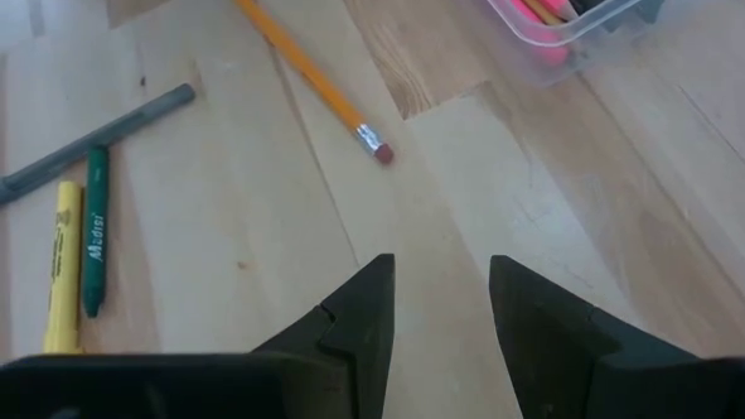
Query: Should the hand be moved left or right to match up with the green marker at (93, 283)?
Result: Should be left.
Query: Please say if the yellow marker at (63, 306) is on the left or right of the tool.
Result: Left, I think.
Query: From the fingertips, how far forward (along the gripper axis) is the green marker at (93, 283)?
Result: Still 0.067 m.
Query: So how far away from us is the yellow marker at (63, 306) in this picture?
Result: About 0.185 m.
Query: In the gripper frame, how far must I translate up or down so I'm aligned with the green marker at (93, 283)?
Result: Move 0.046 m down.
